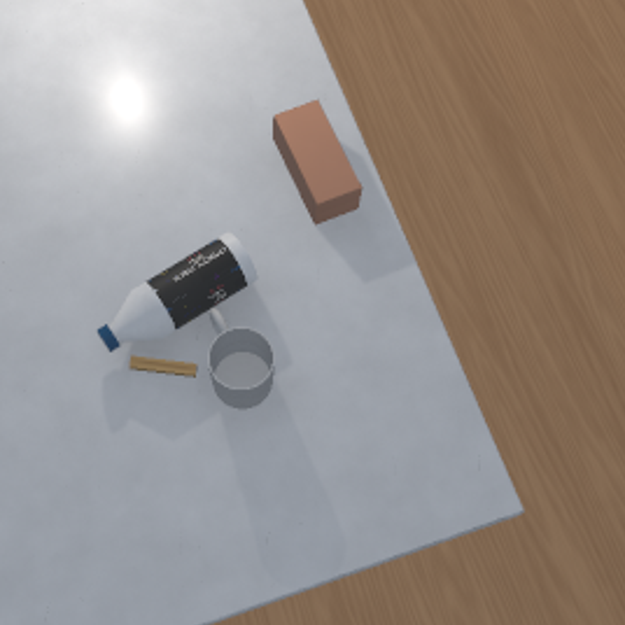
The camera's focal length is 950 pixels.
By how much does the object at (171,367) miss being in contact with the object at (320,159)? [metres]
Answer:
roughly 0.229 metres
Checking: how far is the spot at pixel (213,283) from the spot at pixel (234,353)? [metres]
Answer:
roughly 0.088 metres
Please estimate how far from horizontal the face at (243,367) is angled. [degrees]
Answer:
roughly 1°
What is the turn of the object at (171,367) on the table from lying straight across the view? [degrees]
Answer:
roughly 6°
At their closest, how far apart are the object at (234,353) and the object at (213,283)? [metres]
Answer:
roughly 0.009 metres
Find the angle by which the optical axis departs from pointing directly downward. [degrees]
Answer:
roughly 22°
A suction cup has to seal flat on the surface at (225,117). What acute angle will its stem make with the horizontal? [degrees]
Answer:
roughly 90°
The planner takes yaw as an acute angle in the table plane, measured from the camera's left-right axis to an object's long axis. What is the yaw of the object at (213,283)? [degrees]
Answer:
roughly 35°
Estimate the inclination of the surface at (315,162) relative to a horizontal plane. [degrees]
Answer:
roughly 0°
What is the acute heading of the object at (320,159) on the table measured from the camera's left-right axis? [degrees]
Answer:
roughly 66°
